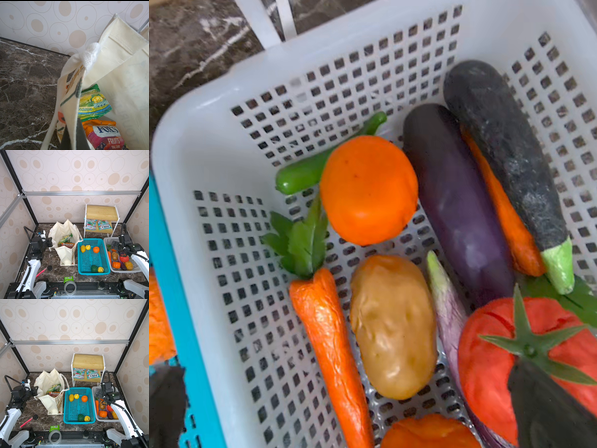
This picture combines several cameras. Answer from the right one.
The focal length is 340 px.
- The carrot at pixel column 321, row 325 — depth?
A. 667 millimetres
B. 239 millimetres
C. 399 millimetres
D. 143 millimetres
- B
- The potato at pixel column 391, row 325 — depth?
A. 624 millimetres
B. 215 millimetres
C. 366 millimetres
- B
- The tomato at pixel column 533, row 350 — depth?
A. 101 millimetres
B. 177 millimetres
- B
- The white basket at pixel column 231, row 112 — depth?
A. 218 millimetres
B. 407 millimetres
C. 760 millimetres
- A
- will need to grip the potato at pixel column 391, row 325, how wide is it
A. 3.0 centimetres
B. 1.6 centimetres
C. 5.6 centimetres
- C
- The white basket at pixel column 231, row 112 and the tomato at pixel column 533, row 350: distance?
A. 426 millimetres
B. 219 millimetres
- B
